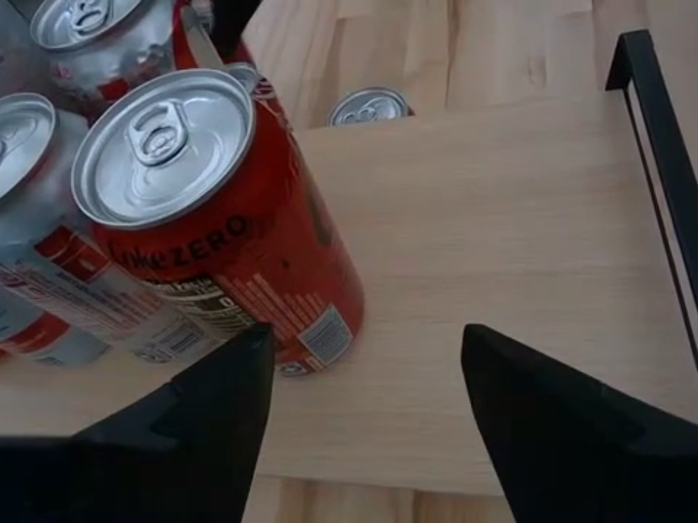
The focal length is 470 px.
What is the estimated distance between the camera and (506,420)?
0.086 meters

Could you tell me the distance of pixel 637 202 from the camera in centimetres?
21.6

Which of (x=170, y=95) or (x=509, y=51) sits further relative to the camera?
(x=509, y=51)

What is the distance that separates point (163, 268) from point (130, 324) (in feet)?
0.254

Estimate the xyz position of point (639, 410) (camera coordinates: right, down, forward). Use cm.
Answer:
(4.1, 2.1, 6.7)

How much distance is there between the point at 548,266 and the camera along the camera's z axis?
0.213 meters

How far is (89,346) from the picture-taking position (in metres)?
0.231

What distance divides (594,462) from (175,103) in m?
0.127

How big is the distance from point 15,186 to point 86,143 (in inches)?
0.92

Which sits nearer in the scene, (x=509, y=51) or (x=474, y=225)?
(x=474, y=225)

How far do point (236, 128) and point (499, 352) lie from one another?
8.2 centimetres

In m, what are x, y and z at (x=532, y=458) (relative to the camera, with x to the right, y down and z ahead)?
(0.030, 0.032, 0.078)

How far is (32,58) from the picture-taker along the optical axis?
19.2 centimetres

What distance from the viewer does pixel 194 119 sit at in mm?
125

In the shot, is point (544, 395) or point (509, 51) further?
point (509, 51)

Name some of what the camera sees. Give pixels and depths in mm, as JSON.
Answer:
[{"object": "Coke Zero can", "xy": [217, 205], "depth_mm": 113}]

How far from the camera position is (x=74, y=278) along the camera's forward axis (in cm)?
15.0

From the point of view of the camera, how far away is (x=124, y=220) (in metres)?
0.112
